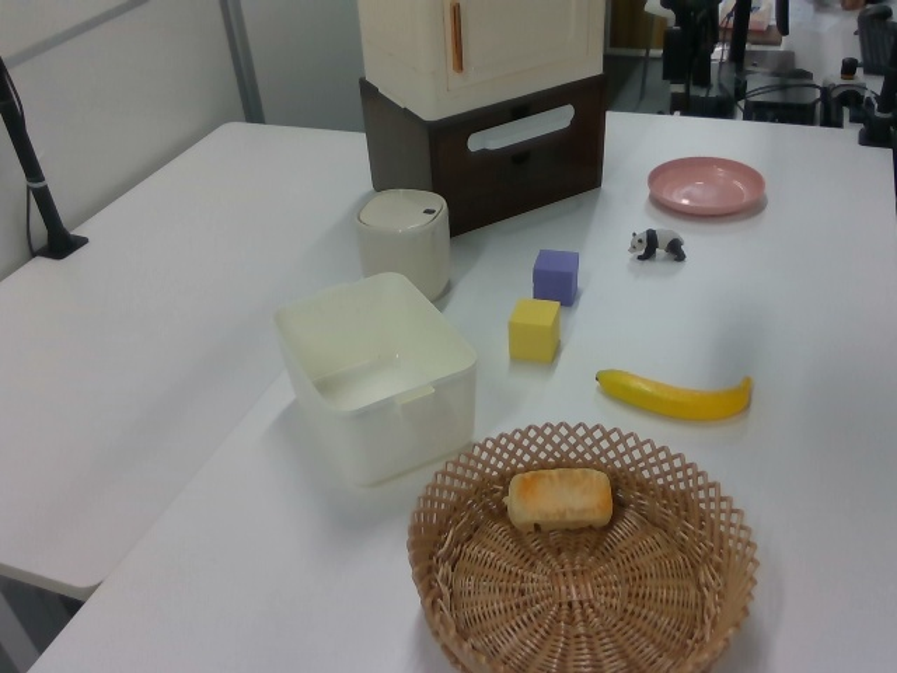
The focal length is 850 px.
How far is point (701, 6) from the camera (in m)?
0.977
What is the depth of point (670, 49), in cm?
98.3
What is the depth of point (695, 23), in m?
0.998
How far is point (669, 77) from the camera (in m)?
0.998
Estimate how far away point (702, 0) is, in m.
0.974
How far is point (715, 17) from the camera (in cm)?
106.3
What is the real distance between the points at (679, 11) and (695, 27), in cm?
3.0
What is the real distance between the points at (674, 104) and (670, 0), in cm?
11.8
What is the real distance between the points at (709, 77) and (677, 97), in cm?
10.1
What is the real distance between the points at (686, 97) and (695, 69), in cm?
9.4
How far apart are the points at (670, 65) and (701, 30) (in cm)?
5.5
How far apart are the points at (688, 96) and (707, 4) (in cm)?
10.3
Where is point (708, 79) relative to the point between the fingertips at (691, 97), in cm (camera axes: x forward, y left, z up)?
2.1, -2.8, 2.9
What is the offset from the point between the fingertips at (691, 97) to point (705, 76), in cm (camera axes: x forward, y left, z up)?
2.1, -2.4, 3.3
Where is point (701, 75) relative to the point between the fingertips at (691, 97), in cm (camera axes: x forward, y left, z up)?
2.3, -1.9, 3.5
